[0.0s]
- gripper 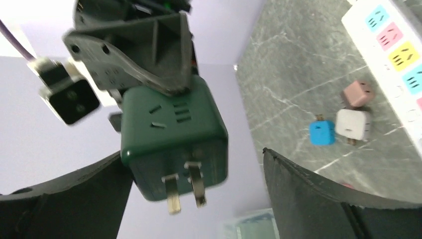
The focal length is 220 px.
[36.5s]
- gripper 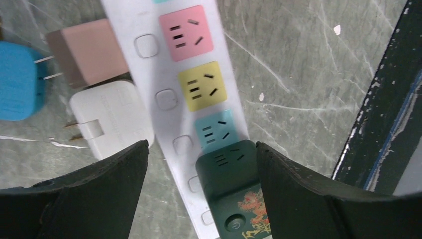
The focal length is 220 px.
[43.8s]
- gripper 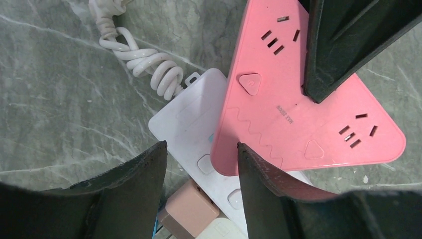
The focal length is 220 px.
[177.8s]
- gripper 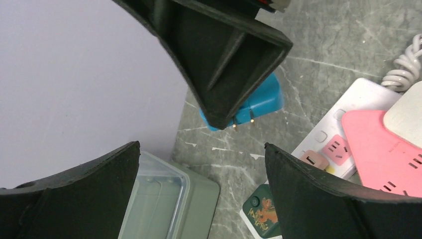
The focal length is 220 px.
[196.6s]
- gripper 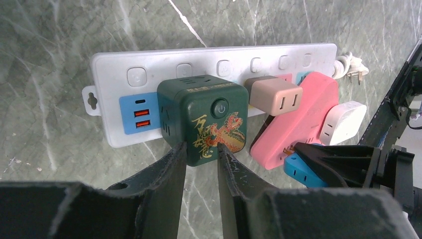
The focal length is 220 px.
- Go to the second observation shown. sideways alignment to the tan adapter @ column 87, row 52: 0.081 metres left.
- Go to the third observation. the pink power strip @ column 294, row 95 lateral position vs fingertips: 0.064 metres right.
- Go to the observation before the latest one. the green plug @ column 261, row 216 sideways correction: 0.077 metres right.
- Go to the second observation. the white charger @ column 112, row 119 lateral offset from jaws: 0.074 metres left.
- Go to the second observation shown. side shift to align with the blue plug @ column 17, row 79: 0.136 metres left.
